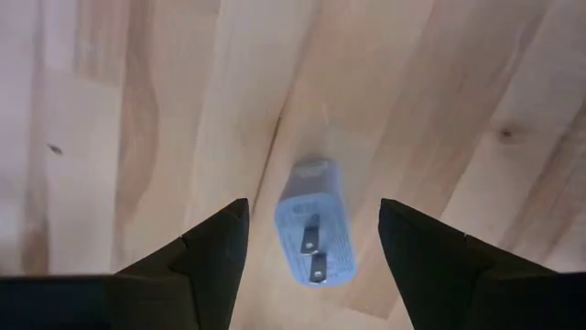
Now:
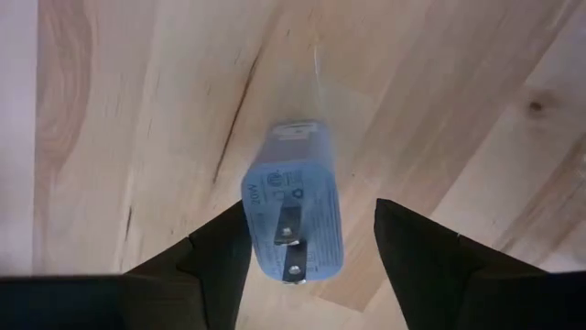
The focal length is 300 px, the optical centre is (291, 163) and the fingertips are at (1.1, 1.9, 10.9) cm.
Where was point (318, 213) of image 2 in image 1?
[332, 232]
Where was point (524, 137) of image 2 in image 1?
[501, 159]
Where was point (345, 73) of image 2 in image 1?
[349, 121]
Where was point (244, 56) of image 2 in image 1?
[271, 112]
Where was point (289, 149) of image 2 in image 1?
[308, 185]
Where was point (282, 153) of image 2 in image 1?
[302, 188]
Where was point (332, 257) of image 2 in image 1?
[347, 264]
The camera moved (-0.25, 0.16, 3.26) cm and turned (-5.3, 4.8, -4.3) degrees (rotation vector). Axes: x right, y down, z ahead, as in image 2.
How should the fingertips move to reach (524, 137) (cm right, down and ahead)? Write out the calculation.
Match in image 1: (501, 159)
Lens distortion: small
Corrected for the turn = (501, 159) rotated by (5.3, -4.8, 4.3) degrees = (467, 146)
Disparity in x = 467 - 524 = -57 px
Pixels from centre = 467 - 291 = 176 px
Depth = (focal length * move right - pixels from centre * move ahead) / disparity = (300 * (-0.25) - 176 * 3.26) / (-57) = (-75 - 573.76) / (-57) = -648.76 / (-57) = 11.4 cm
Right of the camera = (x - centre x) * depth / focal length = (524 - 291) * 11.4 / 300 = 8.9 cm
Down from the camera = (y - centre y) * depth / focal length = (137 - 163) * 11.4 / 300 = -1.0 cm
From the fingertips = (right, down, depth) - fingertips = (8.9, -1.0, 11.4) - (1.1, 1.9, 10.9) = (7.8, -2.9, 0.5) cm
Between the fingers? no
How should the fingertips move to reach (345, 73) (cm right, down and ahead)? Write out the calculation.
Match in image 1: (349, 121)
Lens distortion: small
Corrected for the turn = (349, 121) rotated by (5.3, -4.8, 4.3) degrees = (328, 97)
Disparity in y = 97 - 73 = 24 px
Pixels from centre = 97 - 163 = -66 px
Depth = (focal length * move down - pixels from centre * move ahead) / disparity = (300 * 0.16 - (-66) * 3.26) / 24 = (48 - (-215.16)) / 24 = 263.16 / 24 = 11.0 cm
Right of the camera = (x - centre x) * depth / focal length = (345 - 291) * 11.0 / 300 = 2.0 cm
Down from the camera = (y - centre y) * depth / focal length = (73 - 163) * 11.0 / 300 = -3.3 cm
From the fingertips = (right, down, depth) - fingertips = (2.0, -3.3, 11.0) - (1.1, 1.9, 10.9) = (0.9, -5.2, 0.1) cm
Between the fingers? no
